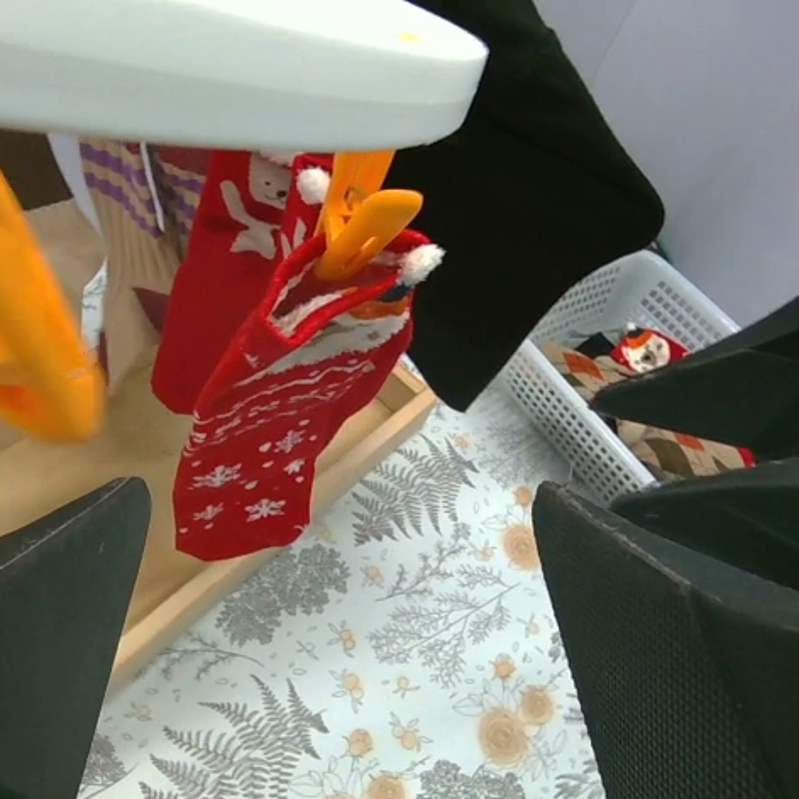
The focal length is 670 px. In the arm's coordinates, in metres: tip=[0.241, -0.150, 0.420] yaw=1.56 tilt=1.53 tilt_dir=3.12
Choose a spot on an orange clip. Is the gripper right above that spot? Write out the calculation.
Orange clip: pixel (364, 215)
Spot straight below the gripper: (203, 779)
Error right in the picture ≈ 0.002 m
Error up in the picture ≈ 0.073 m
Picture right, in the arm's axes = (cos(yaw), sin(yaw)) = (cos(1.56), sin(1.56)) = (0.011, 1.000)
Picture up, in the arm's axes = (-sin(yaw), cos(yaw)) = (-1.000, 0.011)
Move = error right * picture right + error up * picture up = 0.002 * (0.011, 1.000) + 0.073 * (-1.000, 0.011) = (-0.073, 0.003) m
Goal = tip + move = (0.241, -0.150) + (-0.073, 0.003) = (0.168, -0.147) m
Length of the move = sqrt((-0.073)^2 + 0.003^2) = 0.073 m
Lined up (within 0.02 m)? 0.073 >= 0.02, so no
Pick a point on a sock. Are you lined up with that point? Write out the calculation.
Sock: pixel (247, 427)
Spot straight below the gripper: (203, 779)
Error right in the picture ≈ -0.015 m (measured parallel to the ground, though from here the point appears right of the landing spot)
Error up in the picture ≈ 0.080 m
Picture right, in the arm's axes = (cos(yaw), sin(yaw)) = (cos(1.56), sin(1.56)) = (0.011, 1.000)
Picture up, in the arm's axes = (-sin(yaw), cos(yaw)) = (-1.000, 0.011)
Move = error right * picture right + error up * picture up = -0.015 * (0.011, 1.000) + 0.080 * (-1.000, 0.011) = (-0.080, -0.014) m
Goal = tip + move = (0.241, -0.150) + (-0.080, -0.014) = (0.161, -0.164) m
Length of the move = sqrt((-0.080)^2 + (-0.014)^2) = 0.081 m
Lined up (within 0.02 m)? 0.081 >= 0.02, so no
